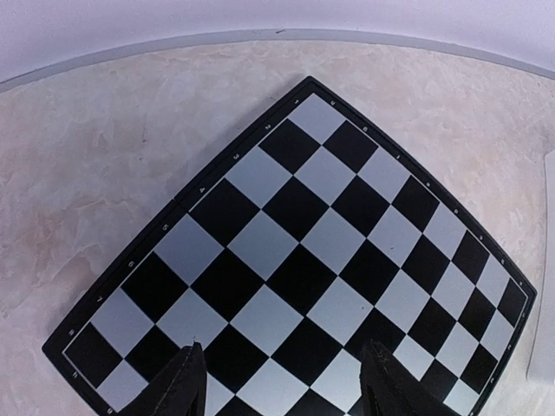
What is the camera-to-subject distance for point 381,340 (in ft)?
0.577

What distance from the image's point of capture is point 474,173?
0.243 m

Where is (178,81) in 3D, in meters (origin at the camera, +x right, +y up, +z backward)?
(-0.083, 0.106, -0.231)

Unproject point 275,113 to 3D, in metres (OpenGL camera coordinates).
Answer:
(-0.002, 0.069, -0.215)

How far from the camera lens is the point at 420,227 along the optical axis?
0.660 ft

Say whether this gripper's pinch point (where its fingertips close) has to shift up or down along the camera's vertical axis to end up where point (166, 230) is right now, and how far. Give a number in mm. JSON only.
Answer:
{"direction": "up", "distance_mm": 37}

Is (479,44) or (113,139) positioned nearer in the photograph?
(113,139)

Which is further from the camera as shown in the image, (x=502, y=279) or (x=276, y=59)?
(x=276, y=59)

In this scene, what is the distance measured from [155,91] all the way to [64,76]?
0.105m

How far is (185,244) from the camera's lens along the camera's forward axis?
7.08 inches

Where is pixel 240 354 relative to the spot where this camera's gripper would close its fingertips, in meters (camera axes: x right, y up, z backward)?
(-0.023, -0.035, -0.071)

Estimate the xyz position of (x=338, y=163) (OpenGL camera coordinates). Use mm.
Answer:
(41, 31, -207)

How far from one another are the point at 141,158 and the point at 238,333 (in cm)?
14.0

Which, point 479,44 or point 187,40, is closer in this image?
point 187,40

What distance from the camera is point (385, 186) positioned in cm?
20.7

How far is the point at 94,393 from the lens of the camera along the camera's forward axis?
145 mm

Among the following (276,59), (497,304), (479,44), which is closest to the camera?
(497,304)

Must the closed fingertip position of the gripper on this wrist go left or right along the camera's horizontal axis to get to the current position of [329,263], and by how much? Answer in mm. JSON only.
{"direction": "right", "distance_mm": 31}

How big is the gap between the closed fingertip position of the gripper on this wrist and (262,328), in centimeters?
8.0

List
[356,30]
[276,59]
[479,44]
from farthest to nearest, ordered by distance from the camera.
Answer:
[479,44]
[356,30]
[276,59]

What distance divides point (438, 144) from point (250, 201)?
0.584 feet

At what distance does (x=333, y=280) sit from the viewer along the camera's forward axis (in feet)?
0.604

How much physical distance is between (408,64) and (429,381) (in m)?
0.287

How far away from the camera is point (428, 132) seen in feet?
0.814

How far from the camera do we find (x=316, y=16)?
0.279 meters

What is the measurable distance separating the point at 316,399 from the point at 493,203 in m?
0.228

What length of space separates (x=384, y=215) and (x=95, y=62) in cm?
28.4
